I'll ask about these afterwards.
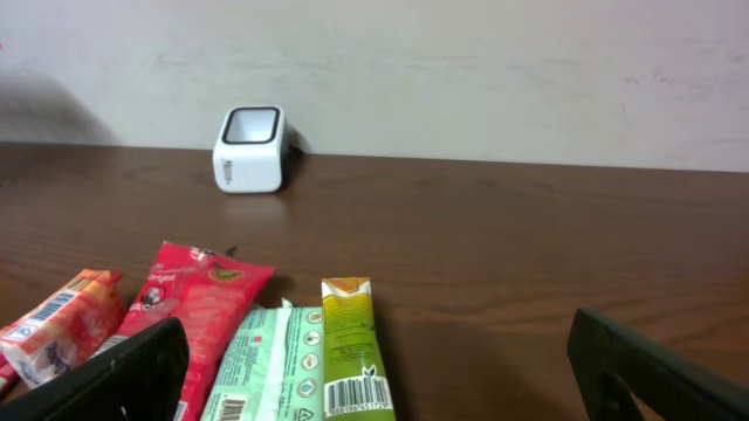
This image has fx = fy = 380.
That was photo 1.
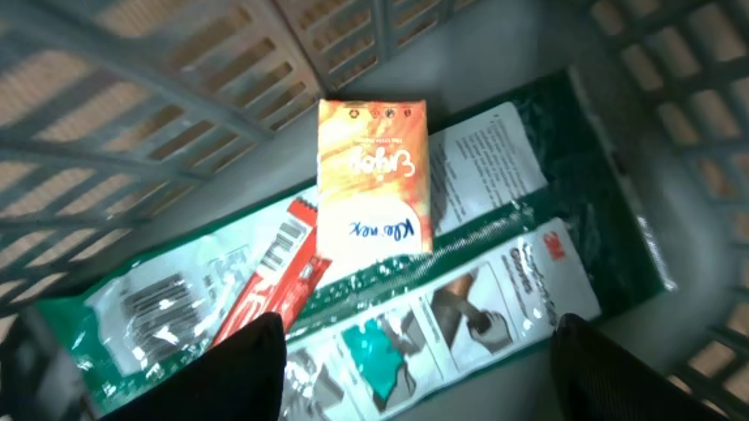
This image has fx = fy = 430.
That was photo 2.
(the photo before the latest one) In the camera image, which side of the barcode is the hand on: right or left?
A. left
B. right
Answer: B.
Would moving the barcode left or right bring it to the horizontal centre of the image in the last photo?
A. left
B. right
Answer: B.
